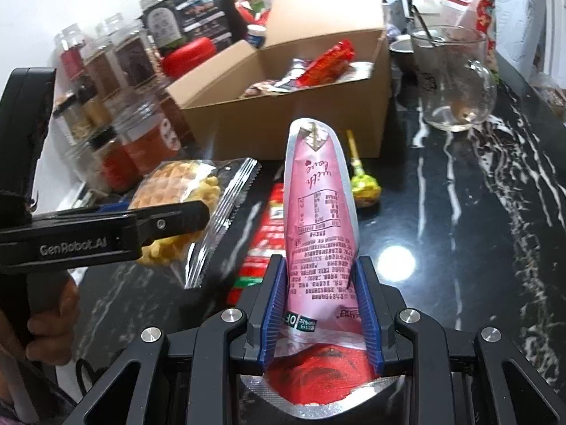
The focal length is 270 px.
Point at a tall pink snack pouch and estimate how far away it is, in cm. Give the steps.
Pixel: (320, 210)
Opposite edges: (285, 237), (357, 233)
Size in pixels = √((357 - 285)² + (237 - 233)²) = 72 px
Actual size ≈ 3.4 cm
Depth = focal length · actual size / size in pixels = 270 · 3.4 / 72 = 12.8 cm
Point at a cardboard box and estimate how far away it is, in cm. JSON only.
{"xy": [322, 6], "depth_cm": 42.8}
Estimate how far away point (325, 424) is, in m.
0.12
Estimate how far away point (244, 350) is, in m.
0.07
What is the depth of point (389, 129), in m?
0.32
